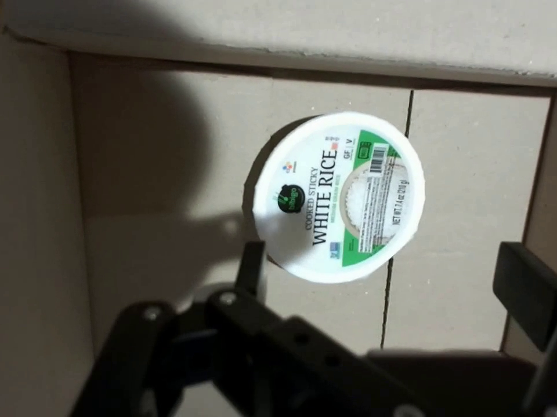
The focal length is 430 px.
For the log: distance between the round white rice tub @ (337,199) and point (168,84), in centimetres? 15.0 centimetres
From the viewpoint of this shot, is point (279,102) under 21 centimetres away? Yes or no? no
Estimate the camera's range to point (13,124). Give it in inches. 8.7 inches
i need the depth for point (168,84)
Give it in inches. 12.0 inches
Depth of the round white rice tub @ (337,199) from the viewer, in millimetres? 331 millimetres
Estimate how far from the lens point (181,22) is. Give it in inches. 8.9 inches
